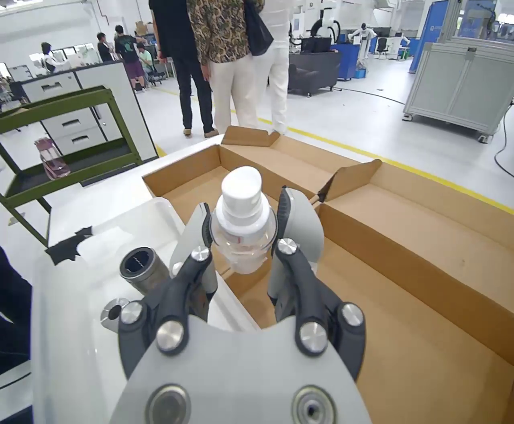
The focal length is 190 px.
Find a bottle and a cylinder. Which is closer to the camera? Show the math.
Bottle: pixel (56, 168), depth: about 97.5 cm
Cylinder: pixel (136, 262), depth: about 27.9 cm
Comparison: 27.9 < 97.5
Closer to the camera: cylinder
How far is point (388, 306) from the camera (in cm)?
24.9
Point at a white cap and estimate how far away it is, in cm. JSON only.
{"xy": [241, 212], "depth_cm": 8.7}
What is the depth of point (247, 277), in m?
0.269
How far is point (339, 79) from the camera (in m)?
3.583
